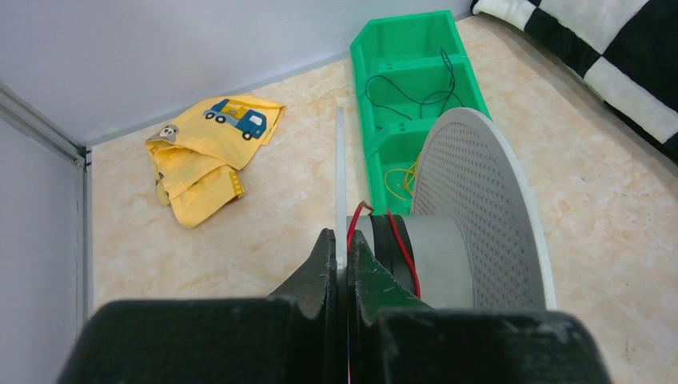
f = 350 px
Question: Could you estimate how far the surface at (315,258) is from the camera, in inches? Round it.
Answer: Approximately 4 inches

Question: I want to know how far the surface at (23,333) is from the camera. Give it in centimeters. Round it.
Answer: Approximately 44 centimeters

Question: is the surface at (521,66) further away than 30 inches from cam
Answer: Nope

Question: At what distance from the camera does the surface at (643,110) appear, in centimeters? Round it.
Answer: Approximately 48 centimeters

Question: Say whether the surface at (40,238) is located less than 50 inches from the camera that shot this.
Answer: Yep

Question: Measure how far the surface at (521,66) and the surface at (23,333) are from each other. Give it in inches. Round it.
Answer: Approximately 34 inches

